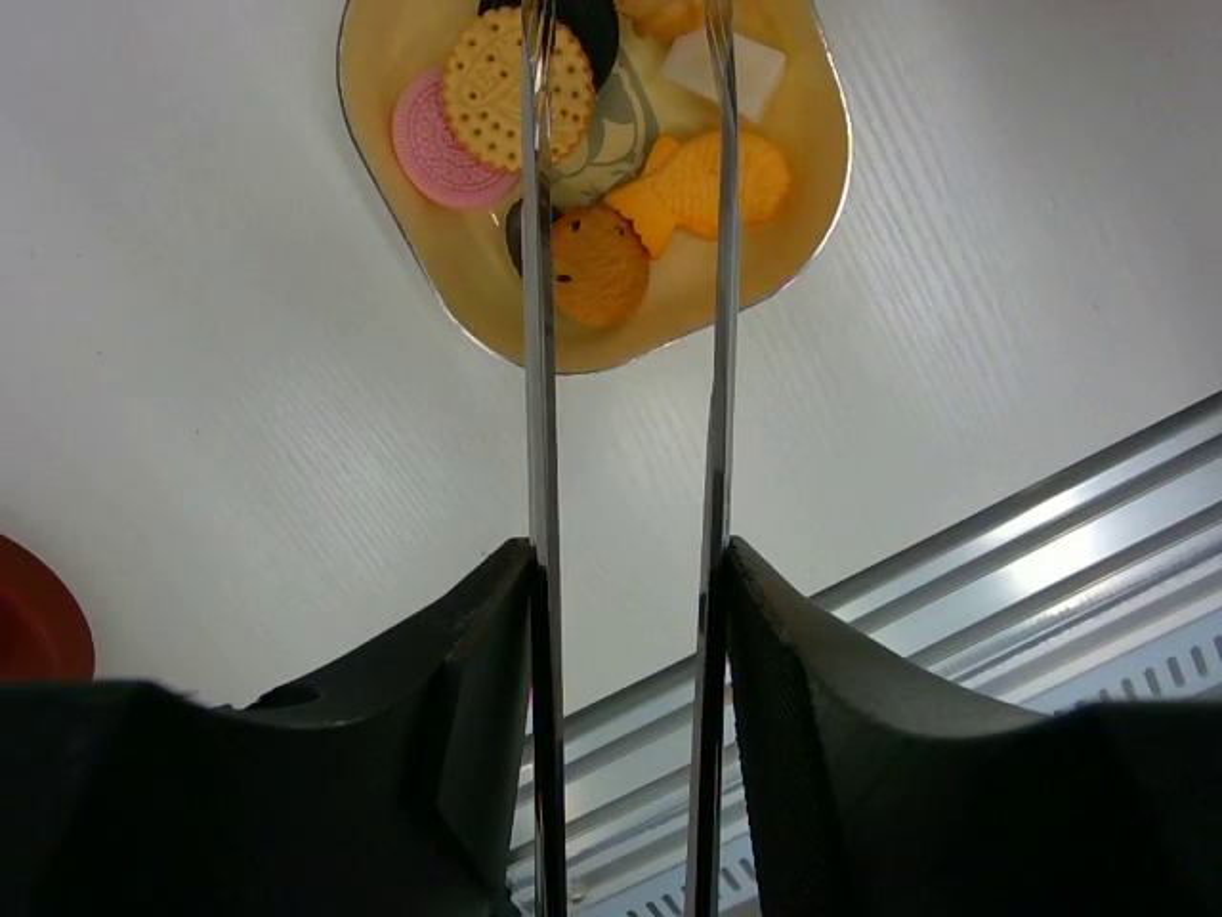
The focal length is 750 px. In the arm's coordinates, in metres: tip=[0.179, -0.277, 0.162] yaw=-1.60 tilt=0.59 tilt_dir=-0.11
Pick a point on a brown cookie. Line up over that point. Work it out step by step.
Brown cookie: at (600, 258)
Going straight down, the gripper lands at: (611, 401)
Gap right in the image: about -0.004 m
Gap up in the image: about 0.055 m
Image right, in the arm's axes = (cos(yaw), sin(yaw)) = (cos(-1.60), sin(-1.60)) = (-0.029, -1.000)
Image up, in the arm's axes = (-sin(yaw), cos(yaw)) = (1.000, -0.029)
Move = gap right * image right + gap up * image up = -0.004 * (-0.029, -1.000) + 0.055 * (1.000, -0.029) = (0.055, 0.002) m
Goal = tip + move = (0.179, -0.277) + (0.055, 0.002) = (0.234, -0.275) m
Length of the move = sqrt(0.055^2 + 0.002^2) = 0.055 m
Already lined up (within 0.02 m)? 0.055 >= 0.02, so no
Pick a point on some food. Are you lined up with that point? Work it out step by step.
Food: at (673, 195)
Going straight down, the gripper lands at: (611, 401)
Gap right in the image: about 0.022 m
Gap up in the image: about 0.076 m
Image right, in the arm's axes = (cos(yaw), sin(yaw)) = (cos(-1.60), sin(-1.60)) = (-0.029, -1.000)
Image up, in the arm's axes = (-sin(yaw), cos(yaw)) = (1.000, -0.029)
Move = gap right * image right + gap up * image up = 0.022 * (-0.029, -1.000) + 0.076 * (1.000, -0.029) = (0.075, -0.024) m
Goal = tip + move = (0.179, -0.277) + (0.075, -0.024) = (0.254, -0.301) m
Length of the move = sqrt(0.075^2 + (-0.024)^2) = 0.079 m
Lined up (within 0.02 m)? 0.079 >= 0.02, so no
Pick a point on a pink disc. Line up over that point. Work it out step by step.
Pink disc: at (434, 161)
Going straight down, the gripper lands at: (611, 401)
Gap right in the image: about -0.058 m
Gap up in the image: about 0.087 m
Image right, in the arm's axes = (cos(yaw), sin(yaw)) = (cos(-1.60), sin(-1.60)) = (-0.029, -1.000)
Image up, in the arm's axes = (-sin(yaw), cos(yaw)) = (1.000, -0.029)
Move = gap right * image right + gap up * image up = -0.058 * (-0.029, -1.000) + 0.087 * (1.000, -0.029) = (0.089, 0.055) m
Goal = tip + move = (0.179, -0.277) + (0.089, 0.055) = (0.268, -0.222) m
Length of the move = sqrt(0.089^2 + 0.055^2) = 0.105 m
Already lined up (within 0.02 m)? 0.105 >= 0.02, so no
